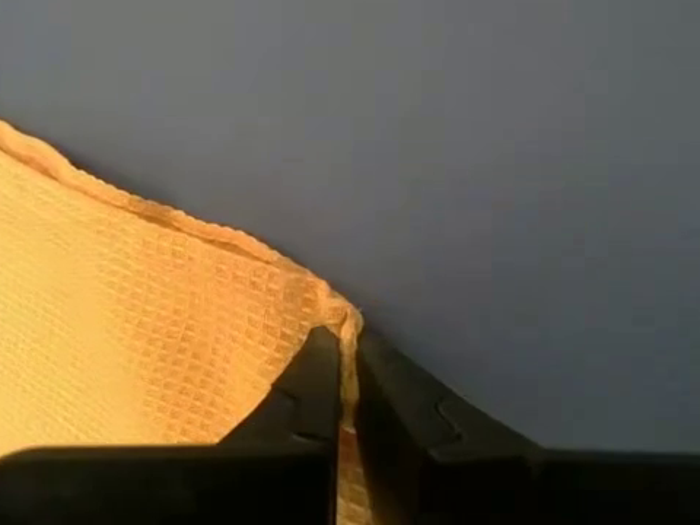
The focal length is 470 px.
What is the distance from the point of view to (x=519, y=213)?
0.097 m

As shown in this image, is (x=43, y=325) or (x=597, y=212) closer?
(x=597, y=212)

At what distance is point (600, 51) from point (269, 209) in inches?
2.99

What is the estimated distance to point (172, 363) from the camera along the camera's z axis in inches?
4.53

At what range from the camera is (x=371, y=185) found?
108 millimetres

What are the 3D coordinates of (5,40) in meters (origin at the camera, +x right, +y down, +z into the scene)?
(-0.119, -0.077, 0.151)

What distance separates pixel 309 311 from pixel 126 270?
0.052 metres

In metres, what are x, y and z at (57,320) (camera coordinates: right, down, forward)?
(-0.084, 0.017, 0.128)

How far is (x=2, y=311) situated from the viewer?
13.5 cm

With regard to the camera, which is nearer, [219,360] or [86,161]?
[219,360]

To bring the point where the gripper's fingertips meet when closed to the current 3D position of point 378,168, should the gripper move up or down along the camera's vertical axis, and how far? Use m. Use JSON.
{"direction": "up", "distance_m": 0.040}

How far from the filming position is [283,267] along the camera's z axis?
0.362 ft

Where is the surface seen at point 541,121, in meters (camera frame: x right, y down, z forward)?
(0.037, -0.027, 0.094)

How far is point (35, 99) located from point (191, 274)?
93 millimetres

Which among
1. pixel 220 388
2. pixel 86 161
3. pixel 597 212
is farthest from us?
pixel 86 161

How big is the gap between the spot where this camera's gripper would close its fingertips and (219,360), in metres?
0.032

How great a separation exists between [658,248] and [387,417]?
0.058 meters

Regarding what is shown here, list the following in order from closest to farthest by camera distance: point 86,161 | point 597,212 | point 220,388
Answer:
point 597,212 → point 220,388 → point 86,161

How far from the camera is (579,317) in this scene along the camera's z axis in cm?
9.4

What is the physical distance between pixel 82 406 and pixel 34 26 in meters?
0.124

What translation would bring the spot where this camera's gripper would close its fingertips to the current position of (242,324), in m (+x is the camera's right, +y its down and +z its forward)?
(-0.026, -0.004, 0.000)

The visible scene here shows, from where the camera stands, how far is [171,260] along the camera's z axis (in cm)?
11.6

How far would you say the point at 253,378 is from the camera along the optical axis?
0.358 ft

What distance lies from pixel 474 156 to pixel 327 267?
41 millimetres

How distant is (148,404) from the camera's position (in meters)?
0.117

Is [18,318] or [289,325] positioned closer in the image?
[289,325]

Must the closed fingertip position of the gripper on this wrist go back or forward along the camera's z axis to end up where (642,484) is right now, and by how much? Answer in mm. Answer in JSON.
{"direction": "back", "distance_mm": 72}
